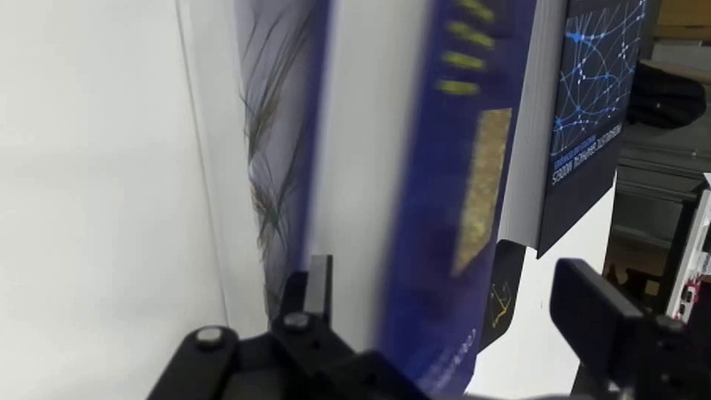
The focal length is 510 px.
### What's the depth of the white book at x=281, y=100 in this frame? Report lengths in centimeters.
Maybe 20.8 centimeters.

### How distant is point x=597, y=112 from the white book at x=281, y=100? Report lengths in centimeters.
Around 37.9 centimeters, point to point.

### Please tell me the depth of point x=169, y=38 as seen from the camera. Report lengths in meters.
Somewhere near 0.206 meters.

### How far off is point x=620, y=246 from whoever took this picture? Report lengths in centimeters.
The camera is 355.2 centimeters from point x=620, y=246.

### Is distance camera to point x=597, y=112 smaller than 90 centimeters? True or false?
True.

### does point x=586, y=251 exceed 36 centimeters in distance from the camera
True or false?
True.

